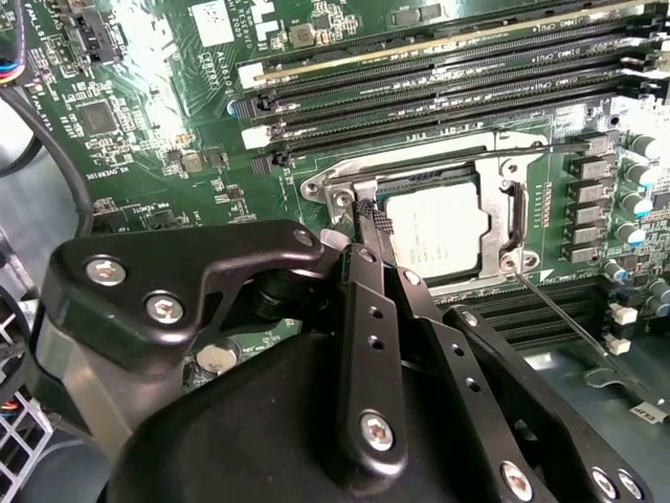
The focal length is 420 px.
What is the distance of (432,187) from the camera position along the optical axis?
170 millimetres

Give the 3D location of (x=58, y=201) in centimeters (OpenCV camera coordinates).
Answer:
(-12.5, -2.1, 18.7)

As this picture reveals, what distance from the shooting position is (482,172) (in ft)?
0.544

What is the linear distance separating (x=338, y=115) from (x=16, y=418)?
204 mm

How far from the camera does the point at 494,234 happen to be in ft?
0.589

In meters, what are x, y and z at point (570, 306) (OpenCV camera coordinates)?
(0.119, 0.029, 0.207)

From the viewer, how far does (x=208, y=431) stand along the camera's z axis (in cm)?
6.0

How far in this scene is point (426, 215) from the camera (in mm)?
174

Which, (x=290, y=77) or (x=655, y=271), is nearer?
(x=290, y=77)

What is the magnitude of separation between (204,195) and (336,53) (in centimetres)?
7.7

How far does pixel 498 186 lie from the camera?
17.2cm

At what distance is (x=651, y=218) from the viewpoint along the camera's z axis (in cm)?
18.8

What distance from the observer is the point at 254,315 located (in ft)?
0.362

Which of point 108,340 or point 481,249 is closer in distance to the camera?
point 108,340

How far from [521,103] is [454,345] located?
0.109 metres

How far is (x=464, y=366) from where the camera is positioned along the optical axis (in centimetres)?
9.2

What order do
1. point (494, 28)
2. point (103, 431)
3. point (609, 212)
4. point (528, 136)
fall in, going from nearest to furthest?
point (103, 431) < point (494, 28) < point (528, 136) < point (609, 212)

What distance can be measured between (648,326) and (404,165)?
0.553 ft

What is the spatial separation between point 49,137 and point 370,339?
14.3 cm

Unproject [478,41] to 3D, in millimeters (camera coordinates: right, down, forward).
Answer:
(52, -75, 148)

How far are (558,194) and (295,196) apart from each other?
0.115m

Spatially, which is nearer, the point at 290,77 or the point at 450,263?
the point at 290,77

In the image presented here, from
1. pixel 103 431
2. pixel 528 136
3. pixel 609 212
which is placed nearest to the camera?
pixel 103 431
